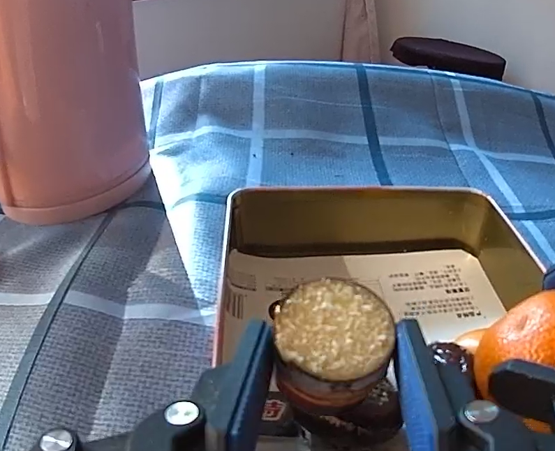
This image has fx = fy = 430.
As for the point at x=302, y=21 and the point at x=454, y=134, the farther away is the point at x=302, y=21.
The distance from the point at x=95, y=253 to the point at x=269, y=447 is 6.2 inches.
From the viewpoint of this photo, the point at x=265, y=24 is 65.7 inches away.
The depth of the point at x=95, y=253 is 9.6 inches.
